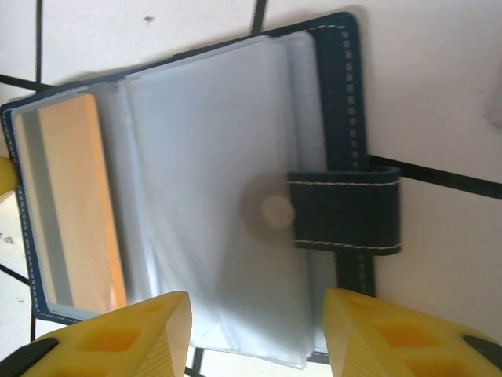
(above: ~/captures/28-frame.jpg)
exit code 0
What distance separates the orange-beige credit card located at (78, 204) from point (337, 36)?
11.0 centimeters
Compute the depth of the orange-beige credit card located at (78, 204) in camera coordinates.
12.2 centimeters
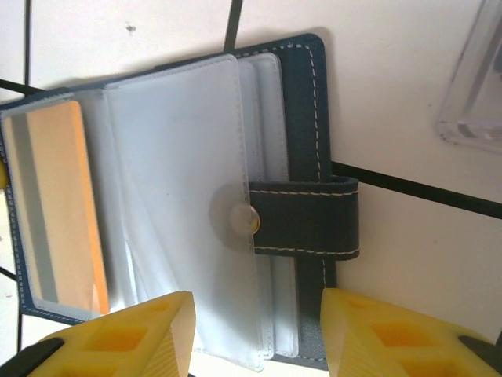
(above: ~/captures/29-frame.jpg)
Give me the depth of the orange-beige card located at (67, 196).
12.5 centimeters
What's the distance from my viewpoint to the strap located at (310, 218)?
8.5 centimeters
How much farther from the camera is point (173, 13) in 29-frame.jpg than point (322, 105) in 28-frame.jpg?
2.0 centimeters
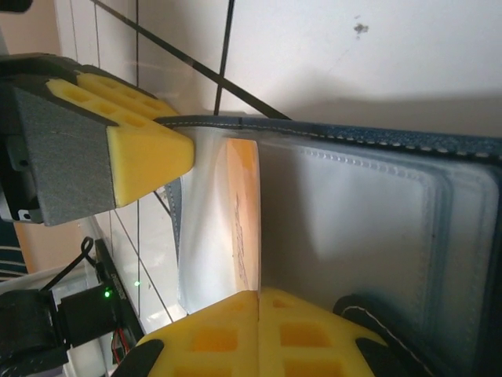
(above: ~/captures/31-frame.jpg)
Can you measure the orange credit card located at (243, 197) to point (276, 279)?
3.6 centimeters
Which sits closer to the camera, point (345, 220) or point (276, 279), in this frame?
point (345, 220)
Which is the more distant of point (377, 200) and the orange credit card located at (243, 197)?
the orange credit card located at (243, 197)
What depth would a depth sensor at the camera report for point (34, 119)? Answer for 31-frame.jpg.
11.1 centimeters
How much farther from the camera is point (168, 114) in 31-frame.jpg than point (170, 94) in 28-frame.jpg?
5.6 centimeters
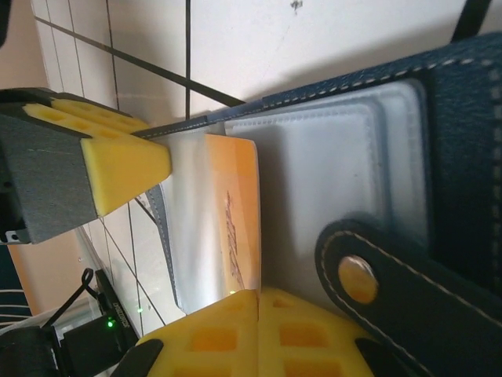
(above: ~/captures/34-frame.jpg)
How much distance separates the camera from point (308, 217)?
8.1 centimeters
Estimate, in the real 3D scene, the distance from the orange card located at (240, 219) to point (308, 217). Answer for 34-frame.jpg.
2.4 centimeters
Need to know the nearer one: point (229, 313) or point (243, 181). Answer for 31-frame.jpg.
point (229, 313)
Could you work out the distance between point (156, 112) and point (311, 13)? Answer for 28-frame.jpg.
5.6 centimeters
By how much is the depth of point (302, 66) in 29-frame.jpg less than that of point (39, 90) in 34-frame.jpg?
7.4 centimeters
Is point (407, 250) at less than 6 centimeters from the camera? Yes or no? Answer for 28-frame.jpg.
no
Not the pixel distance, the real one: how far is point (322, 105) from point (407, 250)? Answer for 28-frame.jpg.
4.8 centimeters
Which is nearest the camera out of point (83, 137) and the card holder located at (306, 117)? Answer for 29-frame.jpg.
the card holder located at (306, 117)
